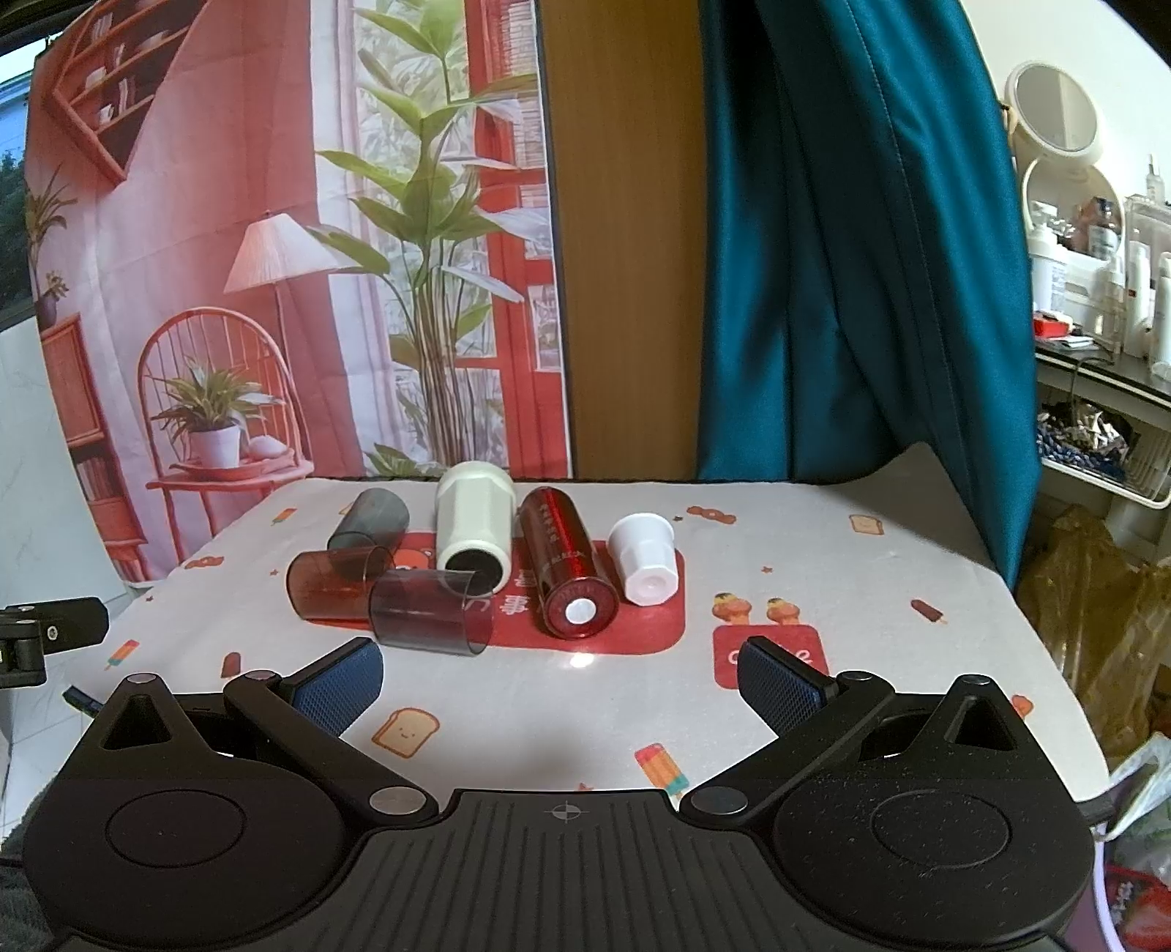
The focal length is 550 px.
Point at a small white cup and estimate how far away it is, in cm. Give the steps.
Pixel: (640, 543)
Edge pixels: (637, 513), (647, 606)
Size in the image = sqrt((647 - 637)^2 + (606 - 513)^2) = 94 px
Actual size ≈ 8.7 cm
Depth = focal length * actual size / size in the image = 550 * 8.7 / 94 = 50.9 cm
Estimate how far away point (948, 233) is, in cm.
33.7
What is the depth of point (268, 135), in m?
0.688
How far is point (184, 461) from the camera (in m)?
0.980
